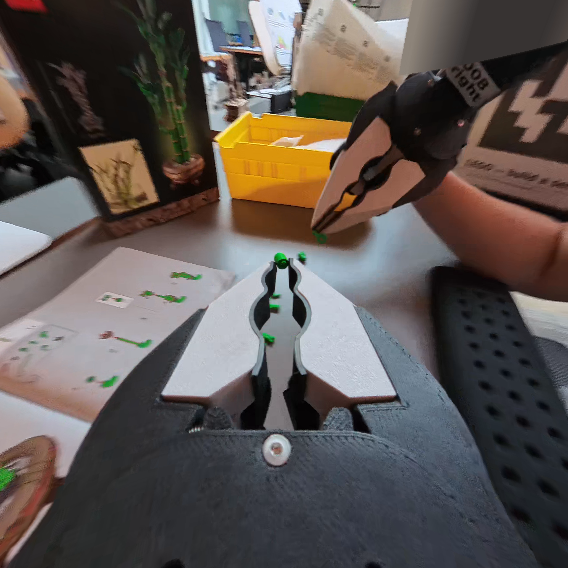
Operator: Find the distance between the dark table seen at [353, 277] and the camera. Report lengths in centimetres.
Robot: The dark table seen at [353, 277] is at a depth of 32.7 cm.
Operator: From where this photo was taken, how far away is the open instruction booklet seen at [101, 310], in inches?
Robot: From the lens, the open instruction booklet seen at [101, 310] is about 10.2 in away.
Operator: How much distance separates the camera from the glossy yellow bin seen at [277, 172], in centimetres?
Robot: Looking through the camera, the glossy yellow bin seen at [277, 172] is about 40.3 cm away.
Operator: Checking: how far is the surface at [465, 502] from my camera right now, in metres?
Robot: In this image, the depth of the surface at [465, 502] is roughly 0.046 m.
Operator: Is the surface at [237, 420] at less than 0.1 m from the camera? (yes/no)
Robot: No.
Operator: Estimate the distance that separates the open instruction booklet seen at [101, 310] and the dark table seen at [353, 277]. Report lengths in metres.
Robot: The open instruction booklet seen at [101, 310] and the dark table seen at [353, 277] sit about 0.305 m from each other.
